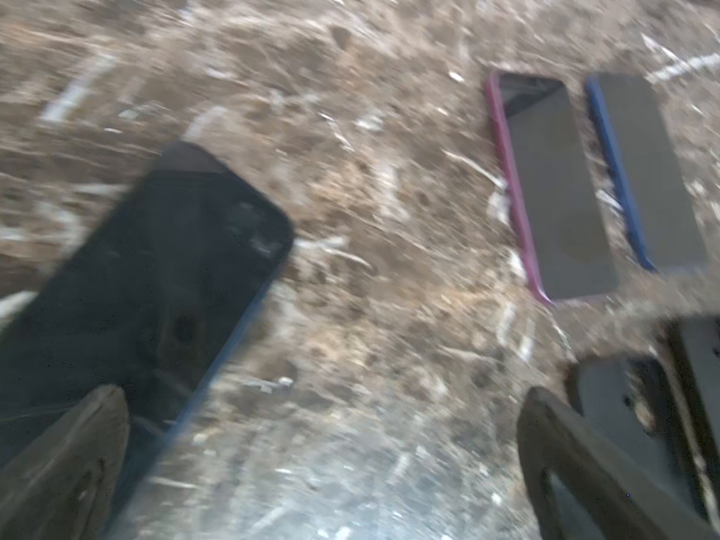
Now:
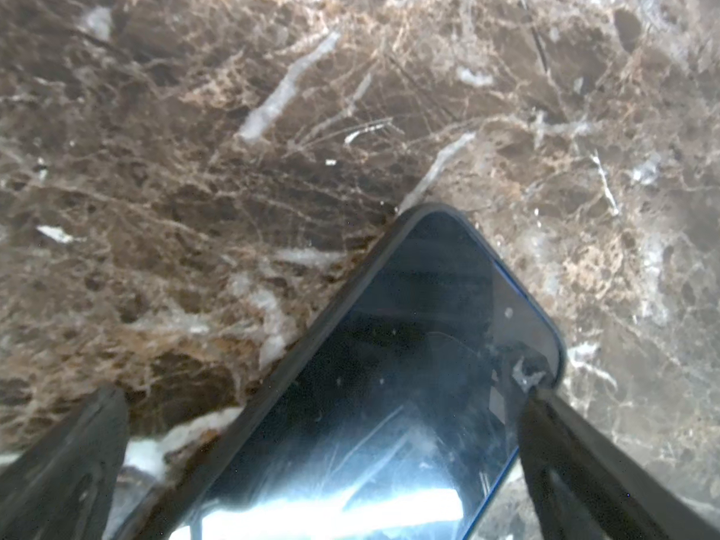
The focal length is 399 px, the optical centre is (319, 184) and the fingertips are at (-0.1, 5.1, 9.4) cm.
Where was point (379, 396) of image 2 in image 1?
[148, 263]
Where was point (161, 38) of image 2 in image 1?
out of view
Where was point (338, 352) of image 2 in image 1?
[113, 235]
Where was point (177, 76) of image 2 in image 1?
out of view
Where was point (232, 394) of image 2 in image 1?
[39, 278]
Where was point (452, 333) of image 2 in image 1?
[202, 221]
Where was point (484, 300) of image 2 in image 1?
[225, 199]
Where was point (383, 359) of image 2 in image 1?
[149, 239]
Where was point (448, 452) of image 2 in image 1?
[206, 298]
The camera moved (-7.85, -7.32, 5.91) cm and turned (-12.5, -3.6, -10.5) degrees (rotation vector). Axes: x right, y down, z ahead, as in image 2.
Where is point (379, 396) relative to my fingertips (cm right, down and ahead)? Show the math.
Same point in image 1: (148, 263)
Lens distortion: small
Without the rotation = (148, 263) rotated by (12.5, 3.6, 10.5) degrees = (175, 146)
Disparity in y = 146 − 396 = -250 px
Pixels from centre = 146 − 184 = -38 px
Depth = (focal length × move down − pixels from centre × move ahead) ÷ disparity = (399 × (-7.32) − (-38) × 5.91) ÷ (-250) = (-2920.68 − (-224.58)) ÷ (-250) = -2696.1 ÷ (-250) = 10.8 cm
Right of the camera ≈ 1.6 cm
Down from the camera ≈ 5.4 cm
Offset = (right, down, depth) − fingertips = (1.6, 5.4, 10.8) − (-0.1, 5.1, 9.4) = (1.7, 0.3, 1.4) cm
If I closed now, would that point be between the fingertips? maybe
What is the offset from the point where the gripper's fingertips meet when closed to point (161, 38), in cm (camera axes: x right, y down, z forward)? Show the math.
Same point in image 1: out of view, so can't triangulate
Estimated depth ≈ 10.5 cm
Right of the camera ≈ -4.2 cm
Down from the camera ≈ -3.6 cm
Offset = (right, down, depth) − fingertips = (-4.2, -3.6, 10.5) − (-0.1, 5.1, 9.4) = (-4.1, -8.7, 1.1) cm
If I closed now, would that point be between the fingertips? no
